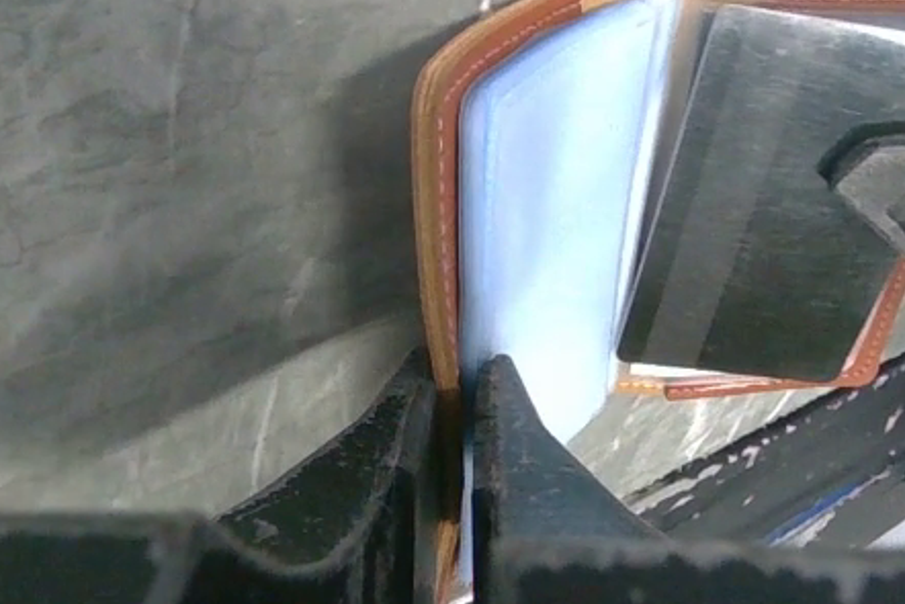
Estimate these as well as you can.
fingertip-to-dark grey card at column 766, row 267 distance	7 cm.
